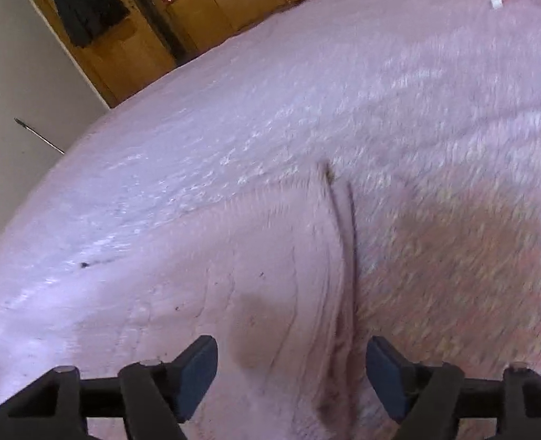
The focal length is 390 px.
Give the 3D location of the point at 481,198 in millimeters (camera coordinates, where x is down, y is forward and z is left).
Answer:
(-16, 235, -139)

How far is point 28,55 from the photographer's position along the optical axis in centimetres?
273.7

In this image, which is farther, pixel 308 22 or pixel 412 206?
pixel 308 22

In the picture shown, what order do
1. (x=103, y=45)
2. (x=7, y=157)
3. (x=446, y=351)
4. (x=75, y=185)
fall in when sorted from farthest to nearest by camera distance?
1. (x=103, y=45)
2. (x=7, y=157)
3. (x=75, y=185)
4. (x=446, y=351)

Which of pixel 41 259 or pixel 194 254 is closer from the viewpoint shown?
pixel 194 254

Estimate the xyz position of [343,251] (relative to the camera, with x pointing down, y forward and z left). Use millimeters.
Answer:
(19, 248, -47)

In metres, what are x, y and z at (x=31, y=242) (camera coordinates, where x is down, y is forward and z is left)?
(0.037, 0.714, 0.498)

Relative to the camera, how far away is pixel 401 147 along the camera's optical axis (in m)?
0.315

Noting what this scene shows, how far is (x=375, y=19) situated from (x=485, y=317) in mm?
668

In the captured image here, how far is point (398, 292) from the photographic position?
215 millimetres

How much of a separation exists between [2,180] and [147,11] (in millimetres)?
1812

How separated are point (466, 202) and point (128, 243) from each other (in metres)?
0.350

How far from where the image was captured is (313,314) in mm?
208

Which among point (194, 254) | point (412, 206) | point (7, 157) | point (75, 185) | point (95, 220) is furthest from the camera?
point (7, 157)

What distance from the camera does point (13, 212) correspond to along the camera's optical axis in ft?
7.337

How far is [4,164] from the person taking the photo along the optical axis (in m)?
2.273

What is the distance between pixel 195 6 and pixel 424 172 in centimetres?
298.8

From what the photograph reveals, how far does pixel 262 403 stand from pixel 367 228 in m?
0.141

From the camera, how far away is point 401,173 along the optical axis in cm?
29.2

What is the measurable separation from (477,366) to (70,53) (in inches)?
163.63

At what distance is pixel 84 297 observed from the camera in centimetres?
39.1

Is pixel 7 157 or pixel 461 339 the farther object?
pixel 7 157

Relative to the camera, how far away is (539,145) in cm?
23.9
